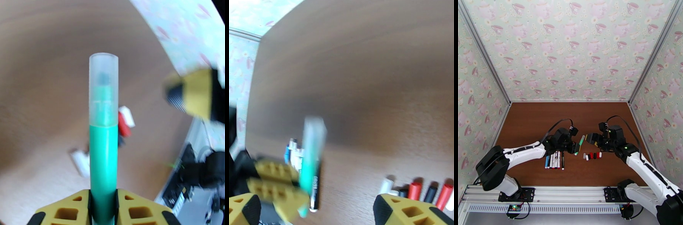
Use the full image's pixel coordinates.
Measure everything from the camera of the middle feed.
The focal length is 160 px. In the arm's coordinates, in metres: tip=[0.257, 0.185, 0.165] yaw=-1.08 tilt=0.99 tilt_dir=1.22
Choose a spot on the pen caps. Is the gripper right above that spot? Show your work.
Pen caps: pixel (414, 190)
Going straight down, the gripper lands at: (403, 170)
Gap right in the picture ≈ 0.022 m
Gap up in the picture ≈ -0.025 m
Picture right, in the arm's axes = (cos(yaw), sin(yaw)) = (cos(-1.08), sin(-1.08)) = (0.471, -0.882)
Picture up, in the arm's axes = (-sin(yaw), cos(yaw)) = (0.882, 0.471)
Move = gap right * picture right + gap up * picture up = 0.022 * (0.471, -0.882) + (-0.025) * (0.882, 0.471) = (-0.012, -0.031) m
Goal = tip + move = (0.257, 0.185) + (-0.012, -0.031) = (0.245, 0.154) m
Length of the move = sqrt((-0.012)^2 + (-0.031)^2) = 0.033 m
Lined up (within 0.02 m)? 0.033 >= 0.02, so no
